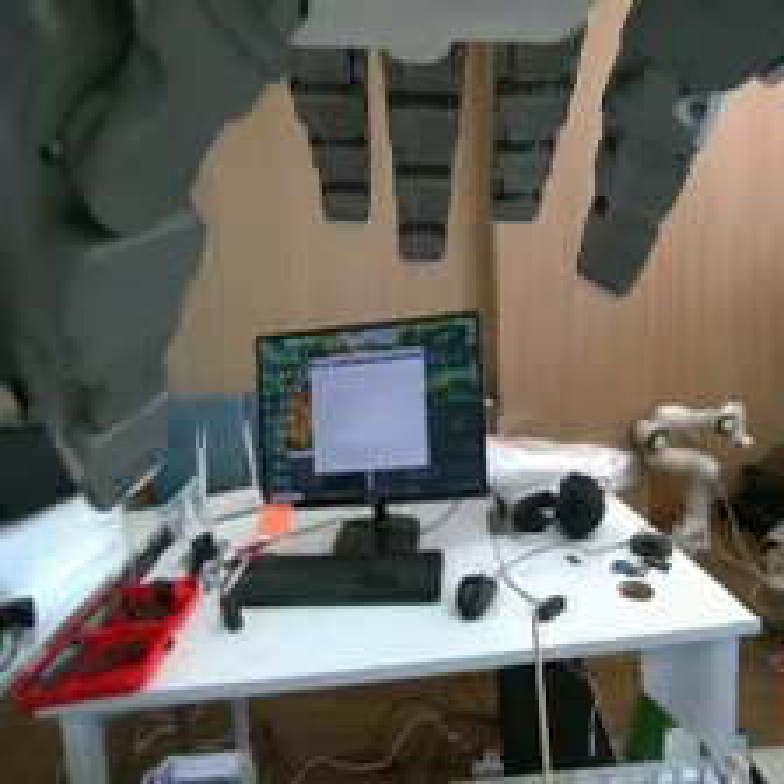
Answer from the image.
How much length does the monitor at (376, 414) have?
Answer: Roughly 54.0 cm at its longest.
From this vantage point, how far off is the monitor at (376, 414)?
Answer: The monitor at (376, 414) sits about 115.3 cm away.
